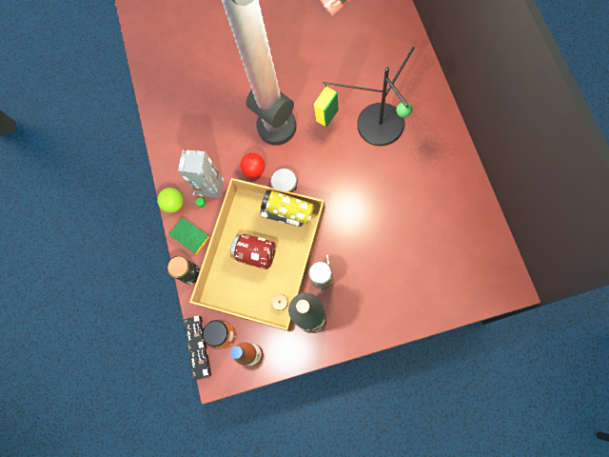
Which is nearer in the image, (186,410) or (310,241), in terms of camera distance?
(310,241)

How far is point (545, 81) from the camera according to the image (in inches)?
42.68

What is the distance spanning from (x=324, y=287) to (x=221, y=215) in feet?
1.262

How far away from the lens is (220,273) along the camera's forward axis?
156.0 centimetres

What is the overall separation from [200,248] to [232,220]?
13.4 centimetres

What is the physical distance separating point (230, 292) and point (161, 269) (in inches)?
34.42

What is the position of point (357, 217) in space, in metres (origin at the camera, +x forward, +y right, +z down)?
(1.572, 0.165, -0.034)

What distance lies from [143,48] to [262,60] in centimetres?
76.4

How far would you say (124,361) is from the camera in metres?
2.206

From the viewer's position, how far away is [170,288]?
7.466 ft

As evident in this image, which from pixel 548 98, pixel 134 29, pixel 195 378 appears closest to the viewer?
pixel 548 98

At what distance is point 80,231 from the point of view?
94.03 inches

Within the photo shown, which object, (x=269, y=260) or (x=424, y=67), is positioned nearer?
(x=269, y=260)

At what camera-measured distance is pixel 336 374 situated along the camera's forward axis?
211.2cm

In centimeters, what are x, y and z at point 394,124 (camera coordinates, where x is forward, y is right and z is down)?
(163.0, 29.2, -33.8)

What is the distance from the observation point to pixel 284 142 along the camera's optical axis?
1651 millimetres

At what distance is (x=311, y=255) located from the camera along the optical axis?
1546 mm
